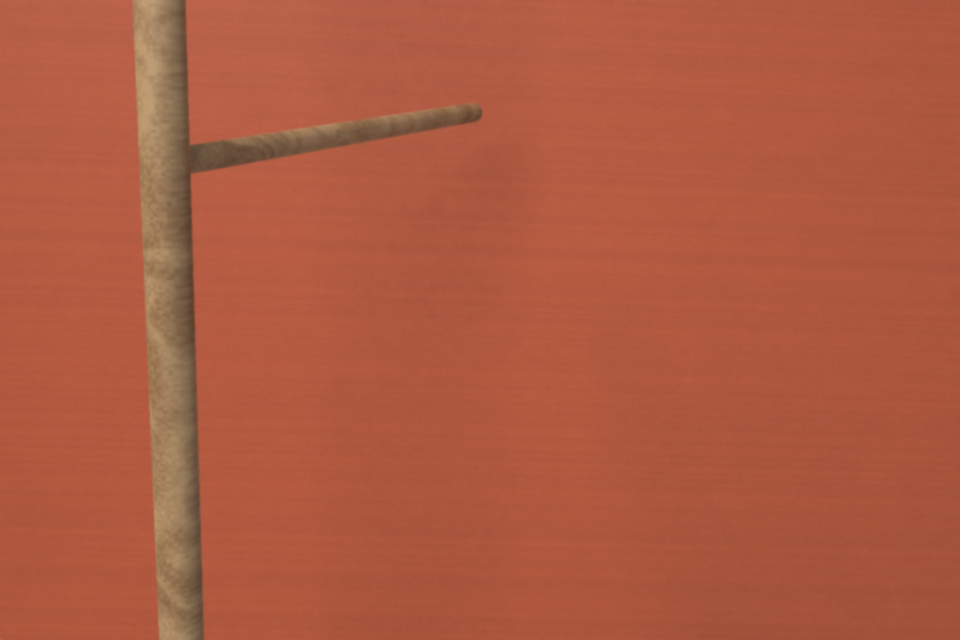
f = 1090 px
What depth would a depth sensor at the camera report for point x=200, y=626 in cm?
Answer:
Roughly 28.8 centimetres.
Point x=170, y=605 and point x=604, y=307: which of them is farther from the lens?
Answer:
Point x=604, y=307.
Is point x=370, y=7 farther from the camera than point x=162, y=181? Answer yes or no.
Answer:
Yes.
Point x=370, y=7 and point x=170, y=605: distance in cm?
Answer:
Roughly 26.5 centimetres.
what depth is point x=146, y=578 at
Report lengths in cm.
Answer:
Roughly 51.7 centimetres.
